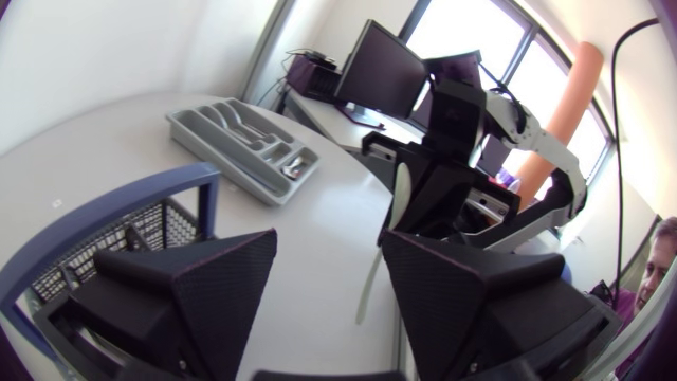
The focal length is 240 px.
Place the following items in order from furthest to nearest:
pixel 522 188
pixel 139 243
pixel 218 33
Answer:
pixel 522 188 > pixel 218 33 > pixel 139 243

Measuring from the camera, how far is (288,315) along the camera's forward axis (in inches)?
11.94

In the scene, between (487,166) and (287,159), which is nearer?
(287,159)

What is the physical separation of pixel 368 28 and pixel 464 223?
62.45 inches

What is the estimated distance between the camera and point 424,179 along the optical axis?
0.17m

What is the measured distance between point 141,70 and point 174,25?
0.585 ft

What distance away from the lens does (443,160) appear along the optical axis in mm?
186

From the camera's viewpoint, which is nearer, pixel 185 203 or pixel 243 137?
pixel 185 203

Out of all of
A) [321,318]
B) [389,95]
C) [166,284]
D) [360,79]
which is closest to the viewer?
[166,284]

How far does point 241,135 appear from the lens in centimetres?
62.9

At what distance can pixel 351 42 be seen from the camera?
1.89m

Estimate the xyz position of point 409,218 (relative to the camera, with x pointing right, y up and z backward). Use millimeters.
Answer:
(54, -31, -152)

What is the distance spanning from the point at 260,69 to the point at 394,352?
3.088ft

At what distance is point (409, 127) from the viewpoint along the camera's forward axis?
2.03 m

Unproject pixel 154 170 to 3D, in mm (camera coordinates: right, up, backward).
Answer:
(-348, 3, -390)

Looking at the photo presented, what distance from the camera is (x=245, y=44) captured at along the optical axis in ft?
3.36

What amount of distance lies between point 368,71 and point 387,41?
0.20m

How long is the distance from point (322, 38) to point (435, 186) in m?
2.16

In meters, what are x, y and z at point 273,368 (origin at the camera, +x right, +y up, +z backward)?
(-0.070, -0.250, -0.224)

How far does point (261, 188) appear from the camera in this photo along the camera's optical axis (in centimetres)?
45.4

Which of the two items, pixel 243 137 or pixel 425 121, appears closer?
pixel 243 137

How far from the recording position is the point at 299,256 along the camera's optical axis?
1.345 feet

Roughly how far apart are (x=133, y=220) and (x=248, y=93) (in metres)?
0.78
